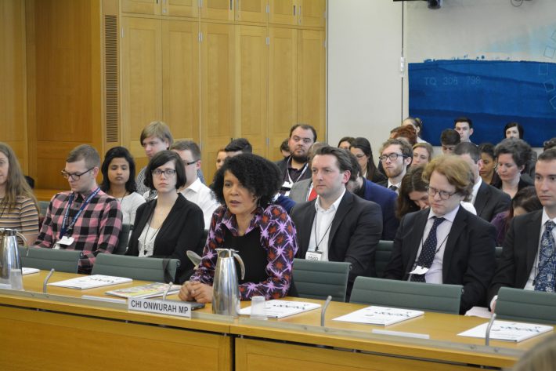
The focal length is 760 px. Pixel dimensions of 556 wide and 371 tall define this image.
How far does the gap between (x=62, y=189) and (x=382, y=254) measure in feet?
19.4

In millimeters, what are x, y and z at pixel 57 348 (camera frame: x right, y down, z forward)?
(-980, 724, 3377)

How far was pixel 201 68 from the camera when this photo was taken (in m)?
10.3

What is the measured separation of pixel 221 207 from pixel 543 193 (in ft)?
5.29

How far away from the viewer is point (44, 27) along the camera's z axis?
9.49 meters

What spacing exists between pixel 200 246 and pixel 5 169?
1.60m

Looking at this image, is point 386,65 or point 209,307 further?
point 386,65

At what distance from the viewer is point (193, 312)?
3.09m

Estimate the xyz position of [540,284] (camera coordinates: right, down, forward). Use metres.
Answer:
(1.30, 0.49, 3.75)

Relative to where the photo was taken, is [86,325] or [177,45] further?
[177,45]

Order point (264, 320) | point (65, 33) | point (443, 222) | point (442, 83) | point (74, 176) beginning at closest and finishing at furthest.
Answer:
point (264, 320) → point (443, 222) → point (74, 176) → point (65, 33) → point (442, 83)

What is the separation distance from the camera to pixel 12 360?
350 centimetres

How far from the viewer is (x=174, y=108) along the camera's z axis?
33.0 ft

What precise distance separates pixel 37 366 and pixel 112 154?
8.86ft

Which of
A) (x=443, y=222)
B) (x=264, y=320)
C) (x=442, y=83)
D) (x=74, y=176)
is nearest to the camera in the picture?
(x=264, y=320)

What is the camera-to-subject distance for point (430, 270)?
13.4 feet

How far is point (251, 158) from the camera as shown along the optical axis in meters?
3.60

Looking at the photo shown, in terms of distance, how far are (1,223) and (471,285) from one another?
327 cm

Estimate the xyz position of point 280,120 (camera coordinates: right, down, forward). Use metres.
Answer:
(0.04, -0.97, 11.39)

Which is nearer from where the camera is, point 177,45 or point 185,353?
point 185,353

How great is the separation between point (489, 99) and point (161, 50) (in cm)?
478

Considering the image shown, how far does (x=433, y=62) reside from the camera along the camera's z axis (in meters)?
11.4

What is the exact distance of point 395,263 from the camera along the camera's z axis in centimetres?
423
